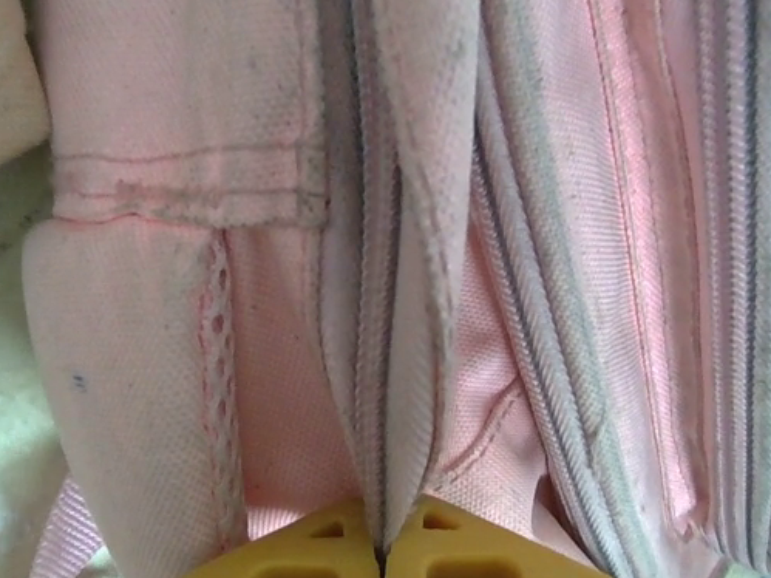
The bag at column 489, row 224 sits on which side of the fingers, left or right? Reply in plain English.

I'd say right.

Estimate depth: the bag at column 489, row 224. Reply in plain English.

Estimated at 105 mm.

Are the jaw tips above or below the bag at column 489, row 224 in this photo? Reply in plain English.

The jaw tips appear below the bag at column 489, row 224 in the photo.

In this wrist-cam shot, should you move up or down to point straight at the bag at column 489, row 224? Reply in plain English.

Shift up, then it points at the bag at column 489, row 224.

